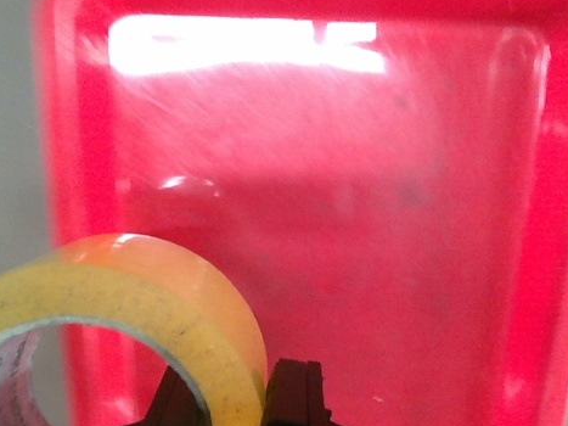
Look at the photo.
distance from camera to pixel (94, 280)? 118mm
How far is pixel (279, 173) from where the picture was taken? 241mm
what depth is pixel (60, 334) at 252mm
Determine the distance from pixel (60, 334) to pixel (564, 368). 270mm
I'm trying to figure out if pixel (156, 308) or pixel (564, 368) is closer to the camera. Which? Pixel (156, 308)
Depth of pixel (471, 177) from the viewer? 248mm
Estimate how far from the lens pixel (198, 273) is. 144mm
